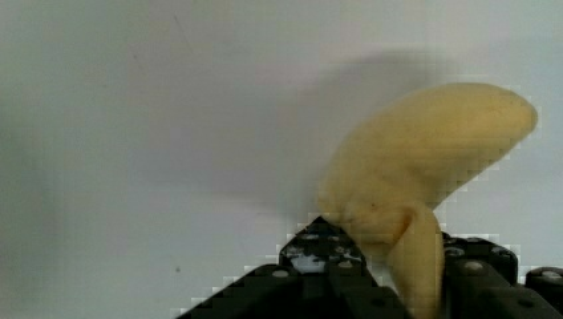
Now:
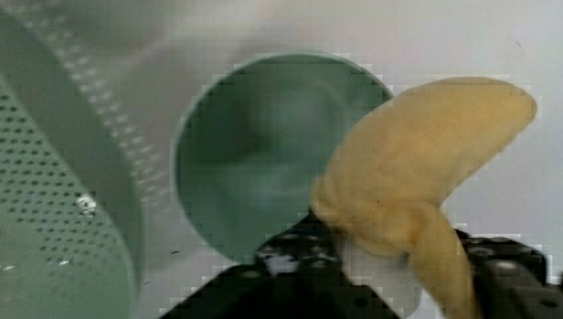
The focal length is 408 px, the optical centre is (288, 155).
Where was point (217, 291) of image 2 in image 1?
on the gripper
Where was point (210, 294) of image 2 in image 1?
on the gripper
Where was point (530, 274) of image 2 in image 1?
on the gripper
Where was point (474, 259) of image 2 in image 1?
on the gripper
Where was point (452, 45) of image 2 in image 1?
out of view
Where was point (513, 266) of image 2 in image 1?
on the gripper
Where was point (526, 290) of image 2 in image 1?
on the gripper
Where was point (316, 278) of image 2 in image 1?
on the gripper
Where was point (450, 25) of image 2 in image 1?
out of view
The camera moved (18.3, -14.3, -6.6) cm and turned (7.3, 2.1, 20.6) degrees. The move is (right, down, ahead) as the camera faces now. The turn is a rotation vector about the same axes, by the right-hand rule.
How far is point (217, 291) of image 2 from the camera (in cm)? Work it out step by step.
Match in image 1: it moves with the camera, so can't triangulate
Depth ≈ 9.8 cm
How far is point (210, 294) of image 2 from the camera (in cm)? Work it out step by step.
Match in image 1: it moves with the camera, so can't triangulate
Depth ≈ 9.6 cm
